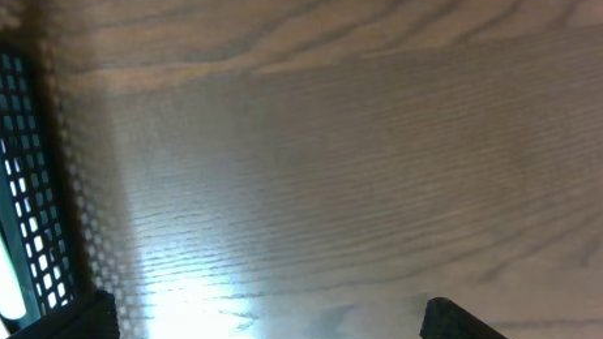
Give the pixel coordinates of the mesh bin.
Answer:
(11, 134)

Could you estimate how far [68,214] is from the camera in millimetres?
293

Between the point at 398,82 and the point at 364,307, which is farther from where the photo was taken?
the point at 364,307

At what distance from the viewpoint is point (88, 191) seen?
29.3 centimetres

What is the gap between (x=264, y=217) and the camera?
30.9cm

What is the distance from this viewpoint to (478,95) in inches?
12.27

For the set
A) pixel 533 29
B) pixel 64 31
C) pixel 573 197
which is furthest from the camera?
pixel 573 197

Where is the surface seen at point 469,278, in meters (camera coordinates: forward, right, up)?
(0.332, 0.127, -0.083)

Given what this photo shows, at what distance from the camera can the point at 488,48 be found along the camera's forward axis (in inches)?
12.11

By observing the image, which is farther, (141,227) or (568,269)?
(568,269)

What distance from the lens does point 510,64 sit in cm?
31.1

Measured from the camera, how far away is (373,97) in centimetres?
30.4

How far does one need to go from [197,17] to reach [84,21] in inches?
3.05

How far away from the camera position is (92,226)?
29.7 cm

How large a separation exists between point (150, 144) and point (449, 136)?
0.214m

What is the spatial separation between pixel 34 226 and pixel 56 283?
43 millimetres

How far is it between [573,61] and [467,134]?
0.293ft

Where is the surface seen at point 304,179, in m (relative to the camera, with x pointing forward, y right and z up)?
(0.308, 0.002, -0.007)
